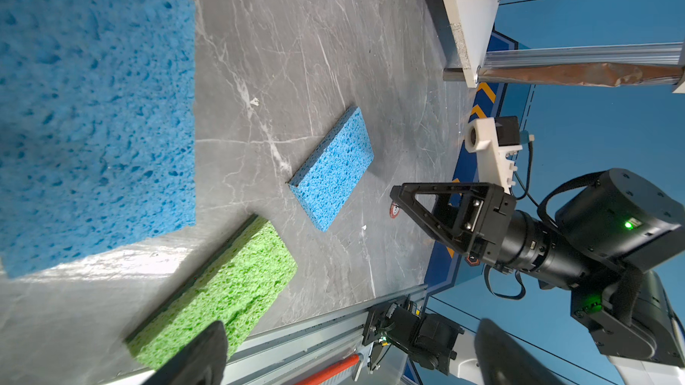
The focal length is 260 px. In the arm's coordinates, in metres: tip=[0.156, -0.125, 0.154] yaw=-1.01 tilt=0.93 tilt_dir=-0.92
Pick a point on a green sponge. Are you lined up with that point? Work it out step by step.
Green sponge: pixel (230, 293)
Spot straight below the gripper: (187, 225)
Error right in the picture ≈ 0.017 m
Error up in the picture ≈ -0.066 m
Picture right, in the arm's axes = (cos(yaw), sin(yaw)) = (cos(-1.01), sin(-1.01)) = (0.532, -0.847)
Picture up, in the arm's axes = (-sin(yaw), cos(yaw)) = (0.847, 0.532)
Move = error right × picture right + error up × picture up = 0.017 × (0.532, -0.847) + (-0.066) × (0.847, 0.532) = (-0.047, -0.050) m
Target = tip + move = (0.156, -0.125) + (-0.047, -0.050) = (0.109, -0.175) m
Length of the move = √((-0.047)² + (-0.050)²) = 0.069 m
Lined up (within 0.02 m)? 0.069 ≥ 0.02, so no
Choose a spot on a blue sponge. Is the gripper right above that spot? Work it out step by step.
Blue sponge: pixel (324, 181)
Spot straight below the gripper: (187, 225)
Error right in the picture ≈ 0.135 m
Error up in the picture ≈ -0.014 m, after correcting for the viewing angle (in raw pixels, the point is above the landing spot)
Picture right, in the arm's axes = (cos(yaw), sin(yaw)) = (cos(-1.01), sin(-1.01)) = (0.532, -0.847)
Picture up, in the arm's axes = (-sin(yaw), cos(yaw)) = (0.847, 0.532)
Move = error right × picture right + error up × picture up = 0.135 × (0.532, -0.847) + (-0.014) × (0.847, 0.532) = (0.060, -0.122) m
Target = tip + move = (0.156, -0.125) + (0.060, -0.122) = (0.216, -0.247) m
Length of the move = √(0.060² + (-0.122)²) = 0.136 m
Lined up (within 0.02 m)? 0.136 ≥ 0.02, so no
